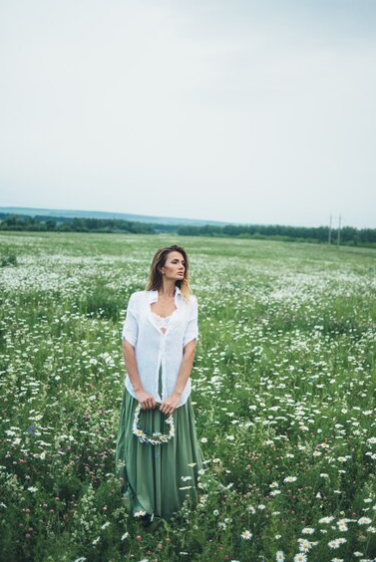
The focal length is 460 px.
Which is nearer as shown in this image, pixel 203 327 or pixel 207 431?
pixel 207 431

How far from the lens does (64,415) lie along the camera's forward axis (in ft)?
16.9

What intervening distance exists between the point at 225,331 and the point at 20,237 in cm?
3820

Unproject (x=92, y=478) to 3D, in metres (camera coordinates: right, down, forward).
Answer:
(-0.86, 1.78, 4.08)

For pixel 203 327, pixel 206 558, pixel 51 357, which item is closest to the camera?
pixel 206 558

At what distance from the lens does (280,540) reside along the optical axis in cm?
336

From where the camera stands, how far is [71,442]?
15.2 feet

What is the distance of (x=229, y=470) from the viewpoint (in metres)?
4.35

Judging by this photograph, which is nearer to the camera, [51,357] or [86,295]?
[51,357]

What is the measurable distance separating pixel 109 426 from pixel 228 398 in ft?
5.83

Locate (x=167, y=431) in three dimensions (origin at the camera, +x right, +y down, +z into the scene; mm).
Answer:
(-170, 1232, 3703)

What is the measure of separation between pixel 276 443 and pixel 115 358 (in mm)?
3185

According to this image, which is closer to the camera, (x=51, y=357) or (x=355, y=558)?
(x=355, y=558)

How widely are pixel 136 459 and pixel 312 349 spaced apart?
512cm

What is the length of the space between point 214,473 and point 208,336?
4.59 meters

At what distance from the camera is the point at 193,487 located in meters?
3.79

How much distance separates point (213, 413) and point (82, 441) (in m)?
1.69

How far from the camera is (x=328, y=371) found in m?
6.94

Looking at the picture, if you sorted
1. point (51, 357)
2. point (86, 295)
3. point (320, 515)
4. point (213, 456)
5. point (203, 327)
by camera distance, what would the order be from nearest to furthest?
point (320, 515) < point (213, 456) < point (51, 357) < point (203, 327) < point (86, 295)

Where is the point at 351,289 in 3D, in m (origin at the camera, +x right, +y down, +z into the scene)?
(5.81, 0.31, 16.07)

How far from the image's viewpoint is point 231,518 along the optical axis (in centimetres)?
358

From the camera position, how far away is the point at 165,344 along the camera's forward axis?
370cm

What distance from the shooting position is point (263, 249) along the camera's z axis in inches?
2072
